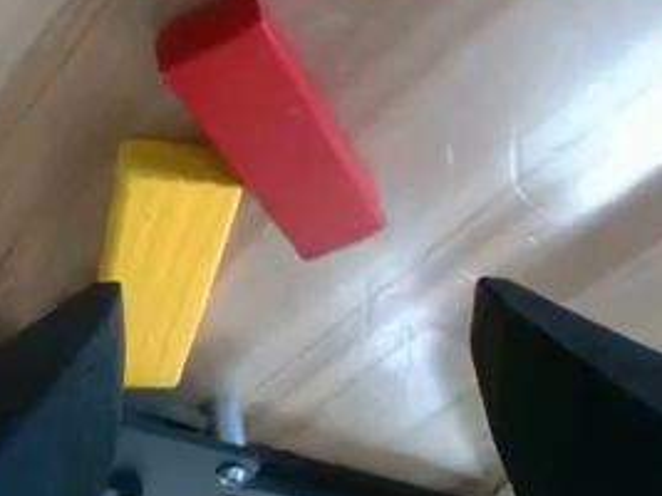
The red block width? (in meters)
0.026
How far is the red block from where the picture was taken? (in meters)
0.175
